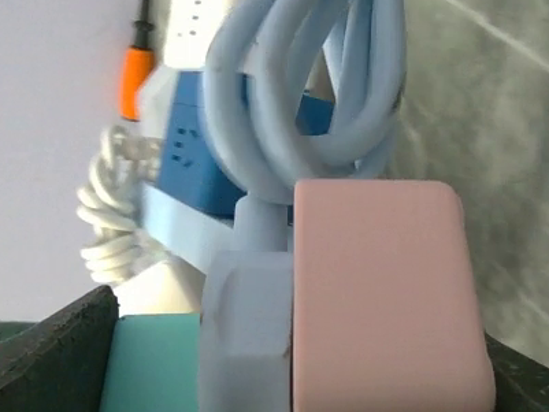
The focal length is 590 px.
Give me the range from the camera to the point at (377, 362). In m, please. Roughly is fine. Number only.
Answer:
0.08
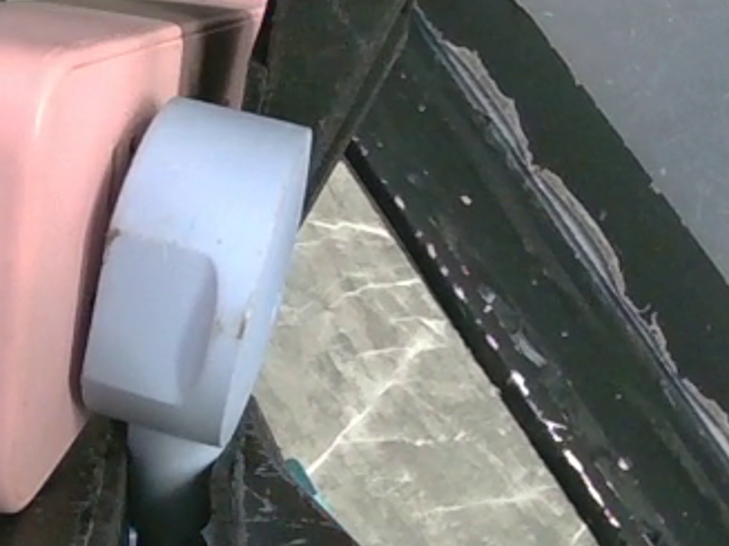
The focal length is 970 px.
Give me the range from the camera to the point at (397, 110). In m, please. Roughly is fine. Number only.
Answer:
0.40
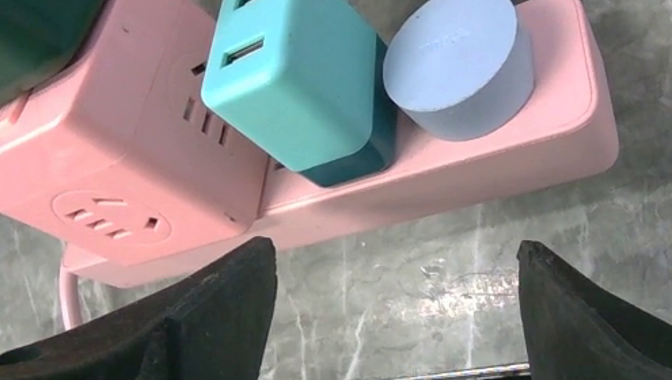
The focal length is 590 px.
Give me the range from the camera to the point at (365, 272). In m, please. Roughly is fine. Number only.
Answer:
0.22
